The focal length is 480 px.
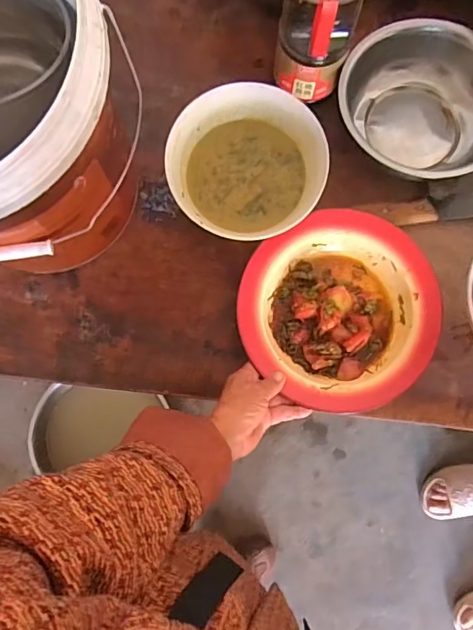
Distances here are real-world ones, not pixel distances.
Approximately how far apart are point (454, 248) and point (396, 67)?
0.746 ft

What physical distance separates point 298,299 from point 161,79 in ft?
1.135

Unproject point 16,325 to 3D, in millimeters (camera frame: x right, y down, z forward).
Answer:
(-270, 13, 587)

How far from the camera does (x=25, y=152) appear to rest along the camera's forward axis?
34.5cm

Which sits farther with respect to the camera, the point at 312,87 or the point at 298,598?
the point at 298,598

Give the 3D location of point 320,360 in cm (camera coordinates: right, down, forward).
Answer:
(9.8, 5.3, 56.1)

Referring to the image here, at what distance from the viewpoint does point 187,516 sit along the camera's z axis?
40.8 cm

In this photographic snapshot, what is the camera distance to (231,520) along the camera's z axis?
1103 millimetres

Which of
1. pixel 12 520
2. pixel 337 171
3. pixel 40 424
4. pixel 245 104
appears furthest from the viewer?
pixel 40 424

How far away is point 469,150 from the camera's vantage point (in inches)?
23.07

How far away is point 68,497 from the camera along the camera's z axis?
1.125ft

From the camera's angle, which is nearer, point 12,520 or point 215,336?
point 12,520

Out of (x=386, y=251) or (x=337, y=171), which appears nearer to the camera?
(x=386, y=251)

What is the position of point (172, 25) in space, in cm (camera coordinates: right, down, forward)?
(-8.5, -38.3, 65.5)

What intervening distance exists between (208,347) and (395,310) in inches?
9.02

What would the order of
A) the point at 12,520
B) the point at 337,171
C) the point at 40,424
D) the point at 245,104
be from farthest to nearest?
the point at 40,424, the point at 337,171, the point at 245,104, the point at 12,520

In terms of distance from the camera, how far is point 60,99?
0.348 m

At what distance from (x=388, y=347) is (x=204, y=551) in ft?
1.024

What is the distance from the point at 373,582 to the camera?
1.111 metres

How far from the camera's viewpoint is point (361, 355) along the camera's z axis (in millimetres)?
578

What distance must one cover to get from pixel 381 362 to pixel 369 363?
1.4 centimetres

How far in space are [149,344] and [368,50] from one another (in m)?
0.427

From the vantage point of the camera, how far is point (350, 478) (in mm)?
1145
